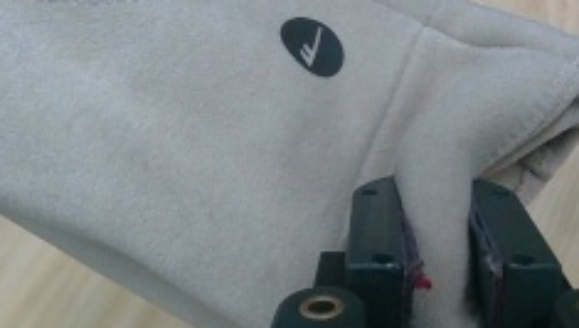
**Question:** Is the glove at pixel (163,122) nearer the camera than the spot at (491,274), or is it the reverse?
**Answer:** The spot at (491,274)

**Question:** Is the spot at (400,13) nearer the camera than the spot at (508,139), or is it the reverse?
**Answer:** The spot at (508,139)

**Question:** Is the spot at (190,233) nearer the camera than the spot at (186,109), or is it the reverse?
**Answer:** The spot at (190,233)

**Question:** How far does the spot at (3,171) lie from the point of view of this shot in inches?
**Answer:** 4.8 in

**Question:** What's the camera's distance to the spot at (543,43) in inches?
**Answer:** 5.3 in

